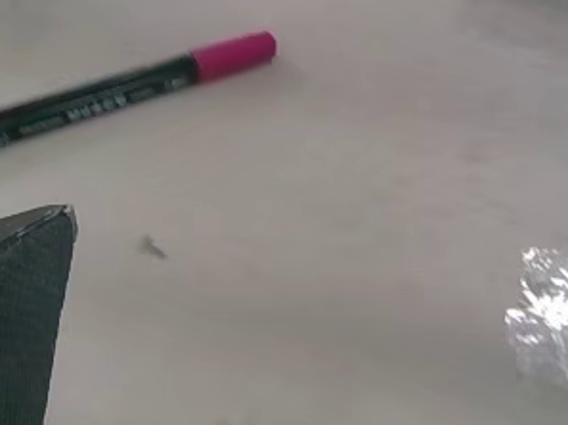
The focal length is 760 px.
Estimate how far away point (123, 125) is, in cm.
24.4
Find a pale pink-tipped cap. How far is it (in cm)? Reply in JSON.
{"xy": [226, 58], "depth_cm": 26.0}
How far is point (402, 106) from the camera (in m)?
0.260
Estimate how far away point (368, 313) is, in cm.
20.4
